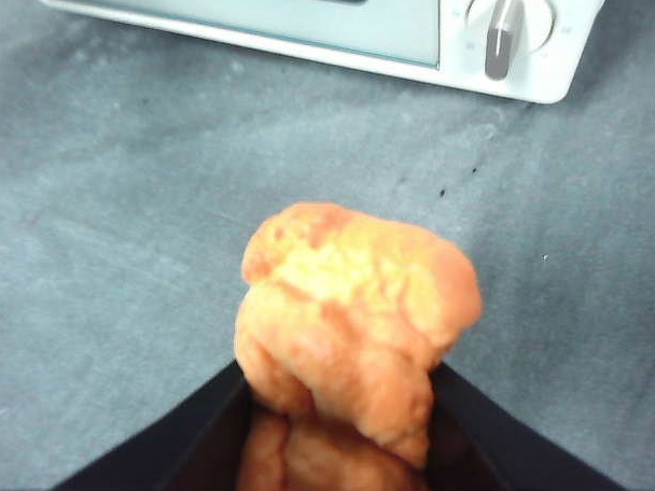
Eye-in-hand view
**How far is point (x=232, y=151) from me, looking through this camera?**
31.2 centimetres

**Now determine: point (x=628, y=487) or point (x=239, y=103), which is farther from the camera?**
point (x=239, y=103)

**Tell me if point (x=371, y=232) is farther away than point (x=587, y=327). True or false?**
false

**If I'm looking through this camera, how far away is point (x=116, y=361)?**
27.9 centimetres

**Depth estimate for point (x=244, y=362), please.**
9.6 centimetres

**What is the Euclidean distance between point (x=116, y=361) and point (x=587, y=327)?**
25.0 centimetres

